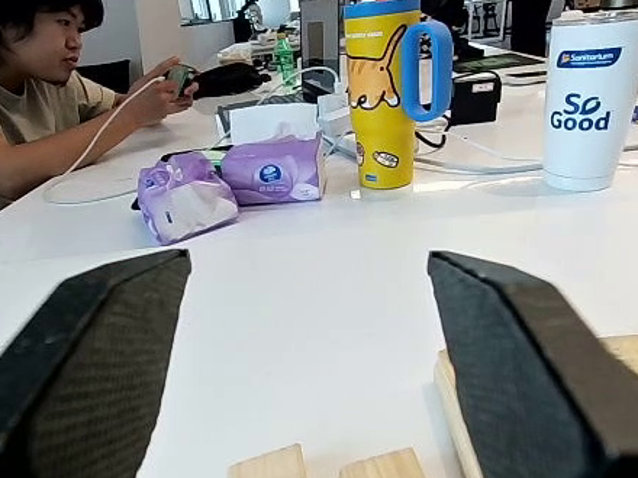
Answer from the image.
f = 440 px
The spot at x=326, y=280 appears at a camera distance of 36.5 cm.
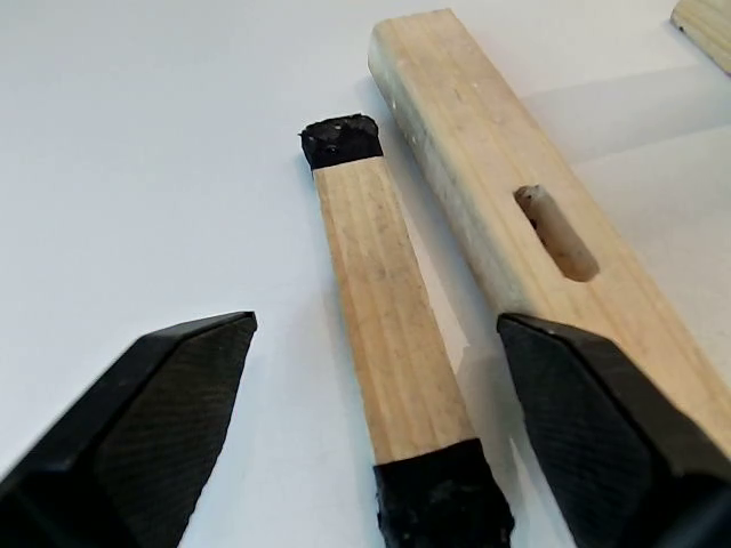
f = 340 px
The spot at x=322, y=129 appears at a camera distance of 13.7 cm.
